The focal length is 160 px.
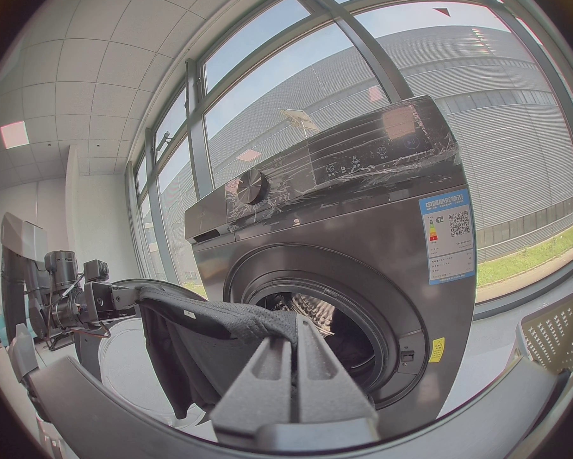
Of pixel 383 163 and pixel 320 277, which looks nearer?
pixel 383 163

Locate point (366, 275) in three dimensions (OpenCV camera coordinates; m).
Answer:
(0.110, 0.063, 0.209)

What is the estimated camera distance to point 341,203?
0.673ft

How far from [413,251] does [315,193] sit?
14.5 cm

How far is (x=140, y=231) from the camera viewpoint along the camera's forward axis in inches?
97.91

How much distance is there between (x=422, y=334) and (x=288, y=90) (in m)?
1.36

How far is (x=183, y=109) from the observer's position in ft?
4.83

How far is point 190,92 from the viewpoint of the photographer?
122.6 centimetres

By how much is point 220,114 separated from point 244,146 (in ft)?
1.68

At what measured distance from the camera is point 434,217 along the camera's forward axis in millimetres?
151

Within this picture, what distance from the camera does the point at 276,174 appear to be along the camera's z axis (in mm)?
250

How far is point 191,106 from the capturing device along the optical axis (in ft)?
4.09

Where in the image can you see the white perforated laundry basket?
[551,332]

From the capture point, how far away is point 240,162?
1197mm

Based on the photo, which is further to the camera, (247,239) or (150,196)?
(150,196)

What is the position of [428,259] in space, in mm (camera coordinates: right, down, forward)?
(174, 37, 160)

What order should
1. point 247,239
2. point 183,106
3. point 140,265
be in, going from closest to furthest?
point 247,239
point 183,106
point 140,265

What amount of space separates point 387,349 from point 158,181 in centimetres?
301.7
